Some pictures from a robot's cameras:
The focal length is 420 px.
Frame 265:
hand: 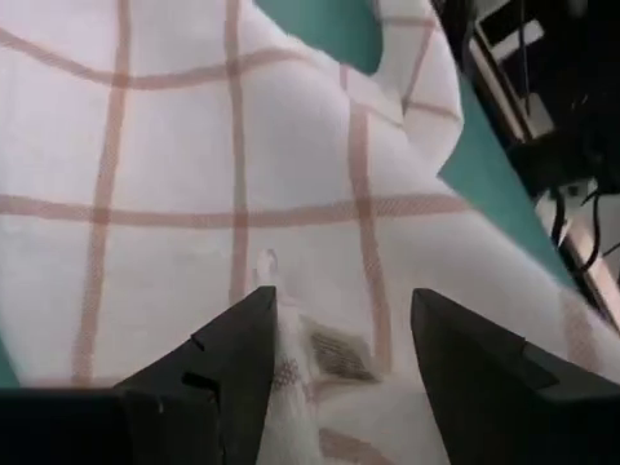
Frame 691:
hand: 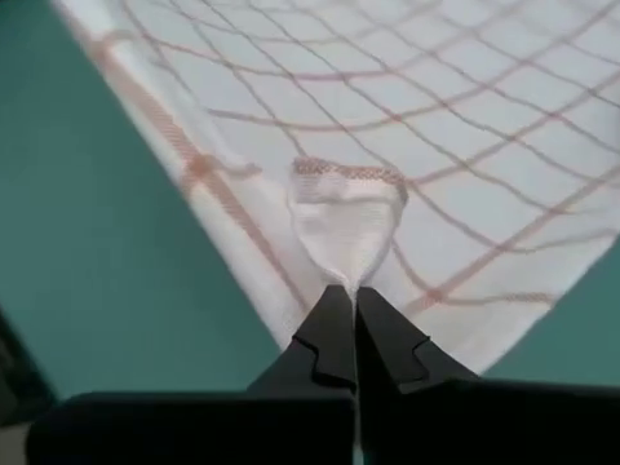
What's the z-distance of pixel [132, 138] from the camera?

Roughly 46.6 centimetres.

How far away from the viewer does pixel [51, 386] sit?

It's about 39.6 centimetres away.

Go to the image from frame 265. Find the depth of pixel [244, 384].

Roughly 7.1 centimetres from the viewpoint.

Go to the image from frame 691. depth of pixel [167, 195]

44.3 centimetres from the camera.

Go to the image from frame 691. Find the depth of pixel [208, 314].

Looks like 40.2 centimetres.

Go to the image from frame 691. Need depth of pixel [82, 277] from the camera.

42.9 centimetres from the camera.

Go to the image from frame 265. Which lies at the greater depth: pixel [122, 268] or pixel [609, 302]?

Pixel [609, 302] sits farther back.

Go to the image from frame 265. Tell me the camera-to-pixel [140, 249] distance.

It's about 18.4 centimetres away.

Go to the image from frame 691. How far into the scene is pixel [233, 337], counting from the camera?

Around 39.4 centimetres.

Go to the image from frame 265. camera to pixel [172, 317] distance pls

It's roughly 17.7 centimetres from the lens.

